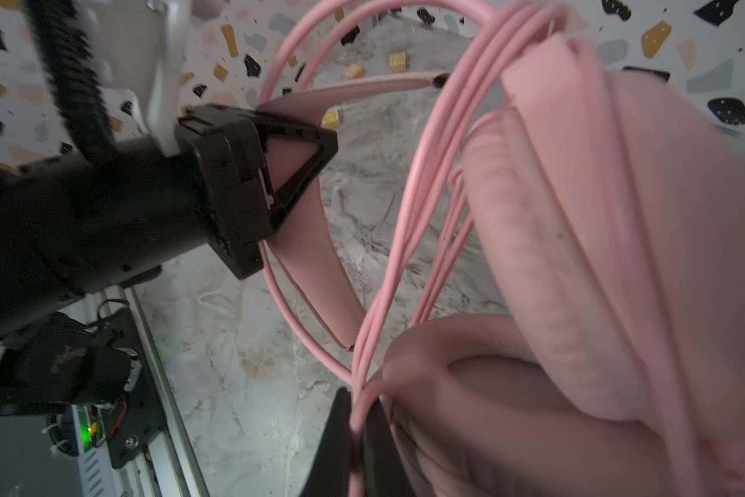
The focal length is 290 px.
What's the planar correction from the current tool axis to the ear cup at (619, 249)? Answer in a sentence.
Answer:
Jog 0.061 m to the right and 0.056 m up.
